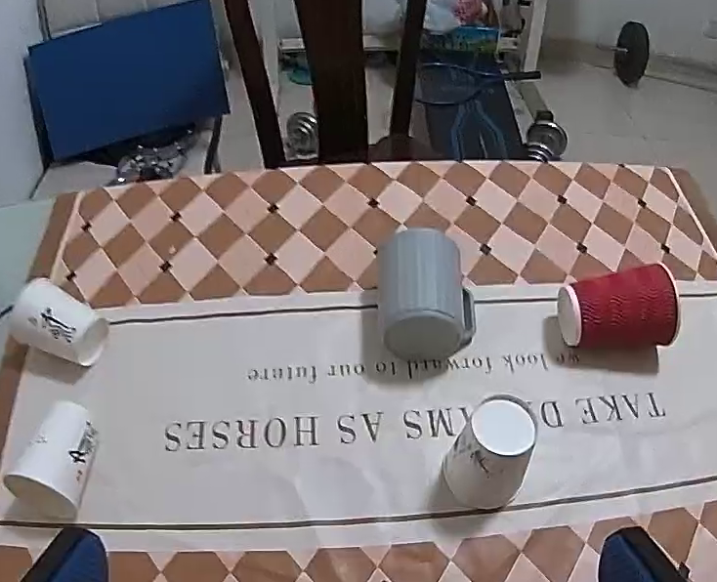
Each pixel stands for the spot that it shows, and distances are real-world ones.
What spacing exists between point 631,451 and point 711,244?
14.06 inches

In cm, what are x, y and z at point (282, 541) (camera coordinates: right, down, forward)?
(-6.3, 20.8, 46.6)

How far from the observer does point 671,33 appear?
2.430 meters

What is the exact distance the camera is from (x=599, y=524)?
18.57 inches

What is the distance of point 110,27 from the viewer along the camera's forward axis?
3.945ft

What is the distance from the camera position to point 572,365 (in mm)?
583

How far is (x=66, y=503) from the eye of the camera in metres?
0.443

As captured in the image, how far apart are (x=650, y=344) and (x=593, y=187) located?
0.926 ft

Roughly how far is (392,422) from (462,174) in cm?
37.5

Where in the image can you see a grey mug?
[419, 295]

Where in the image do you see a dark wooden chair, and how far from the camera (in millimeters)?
(326, 36), 1158 millimeters

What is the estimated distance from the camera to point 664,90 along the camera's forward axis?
96.59 inches

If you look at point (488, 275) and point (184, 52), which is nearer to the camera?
point (488, 275)

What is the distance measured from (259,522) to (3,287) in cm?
45.2

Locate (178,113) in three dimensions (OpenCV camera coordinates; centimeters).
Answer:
(-42.0, -42.5, 133.1)

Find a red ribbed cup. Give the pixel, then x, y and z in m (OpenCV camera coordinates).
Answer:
[619, 307], at (0.255, 0.011, 0.548)

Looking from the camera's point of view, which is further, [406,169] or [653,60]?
[653,60]

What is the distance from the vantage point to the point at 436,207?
0.730 m

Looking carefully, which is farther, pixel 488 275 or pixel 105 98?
pixel 105 98

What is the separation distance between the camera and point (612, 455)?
0.517m

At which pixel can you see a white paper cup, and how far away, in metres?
(490,453), 0.431 metres
